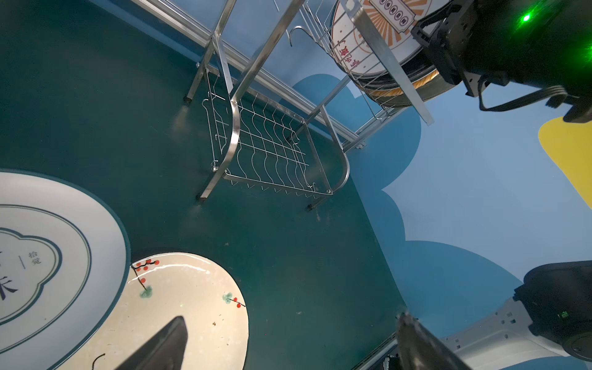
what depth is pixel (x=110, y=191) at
278mm.

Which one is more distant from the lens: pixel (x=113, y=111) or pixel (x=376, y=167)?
Pixel (x=376, y=167).

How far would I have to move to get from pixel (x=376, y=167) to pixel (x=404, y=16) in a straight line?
608mm.

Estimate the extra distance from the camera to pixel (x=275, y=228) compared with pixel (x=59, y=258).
241mm.

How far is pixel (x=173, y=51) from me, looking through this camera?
473mm.

